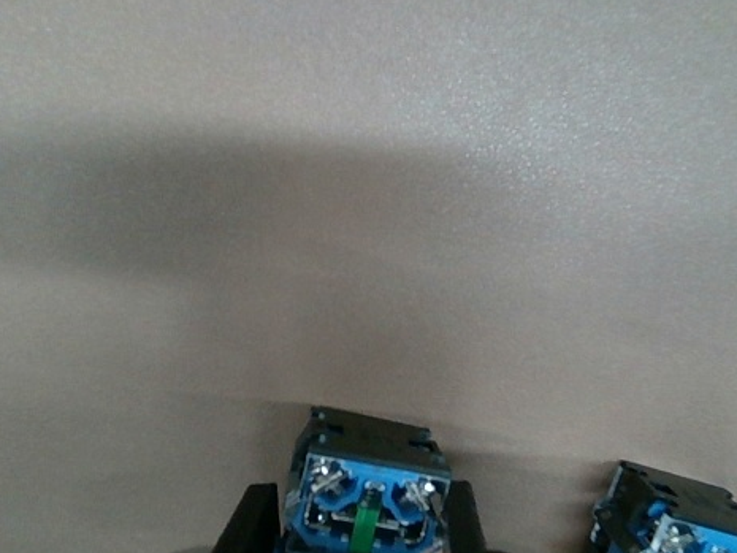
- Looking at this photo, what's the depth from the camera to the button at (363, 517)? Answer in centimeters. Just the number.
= 13.4
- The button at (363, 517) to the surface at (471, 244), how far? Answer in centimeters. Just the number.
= 6.8
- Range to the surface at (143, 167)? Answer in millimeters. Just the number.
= 146
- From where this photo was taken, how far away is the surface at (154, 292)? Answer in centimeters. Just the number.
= 15.2
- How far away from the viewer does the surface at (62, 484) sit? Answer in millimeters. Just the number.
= 162
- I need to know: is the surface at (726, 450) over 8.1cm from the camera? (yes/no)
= yes
